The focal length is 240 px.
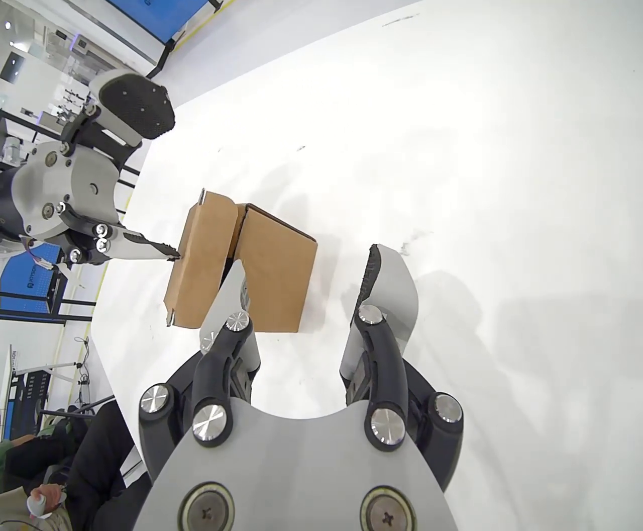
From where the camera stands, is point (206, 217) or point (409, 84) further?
point (409, 84)

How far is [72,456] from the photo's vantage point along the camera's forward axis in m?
1.12

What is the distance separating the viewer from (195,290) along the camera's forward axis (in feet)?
0.50

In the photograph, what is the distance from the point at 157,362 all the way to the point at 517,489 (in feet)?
1.29

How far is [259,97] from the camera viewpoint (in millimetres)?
331

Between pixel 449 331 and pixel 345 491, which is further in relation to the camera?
pixel 449 331

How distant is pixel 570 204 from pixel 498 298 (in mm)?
61

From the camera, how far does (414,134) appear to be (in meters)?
0.18

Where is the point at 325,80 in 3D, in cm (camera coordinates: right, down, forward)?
(1.4, -19.5, 25.5)

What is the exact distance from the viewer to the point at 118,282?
50.5 cm

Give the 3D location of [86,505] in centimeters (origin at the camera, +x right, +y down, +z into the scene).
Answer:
(-77.3, 84.4, 71.2)

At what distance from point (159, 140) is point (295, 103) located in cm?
46.2

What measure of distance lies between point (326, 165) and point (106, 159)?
0.593 ft

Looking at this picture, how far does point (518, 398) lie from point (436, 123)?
0.585ft

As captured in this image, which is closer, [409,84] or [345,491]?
[345,491]

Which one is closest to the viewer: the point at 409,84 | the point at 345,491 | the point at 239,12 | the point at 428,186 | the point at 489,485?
the point at 345,491

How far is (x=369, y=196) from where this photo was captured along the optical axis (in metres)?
0.19

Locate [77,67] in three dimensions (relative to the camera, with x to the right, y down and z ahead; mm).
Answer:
(-3076, -2516, 2808)

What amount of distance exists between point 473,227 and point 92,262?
10.04 inches

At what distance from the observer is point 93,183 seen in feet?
0.56

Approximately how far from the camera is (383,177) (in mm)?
186

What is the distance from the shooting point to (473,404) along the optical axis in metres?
0.12

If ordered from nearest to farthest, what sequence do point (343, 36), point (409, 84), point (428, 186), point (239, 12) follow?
point (428, 186) → point (409, 84) → point (343, 36) → point (239, 12)
